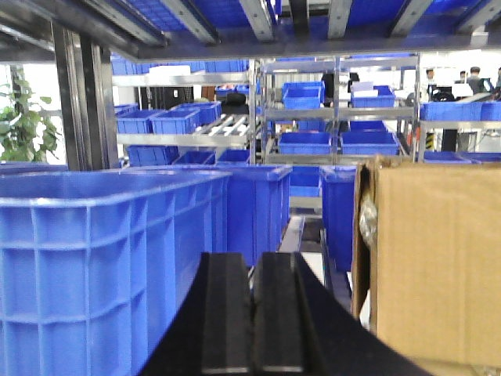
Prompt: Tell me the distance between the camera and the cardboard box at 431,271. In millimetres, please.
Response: 321 mm

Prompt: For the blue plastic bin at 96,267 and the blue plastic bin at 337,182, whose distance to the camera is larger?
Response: The blue plastic bin at 337,182

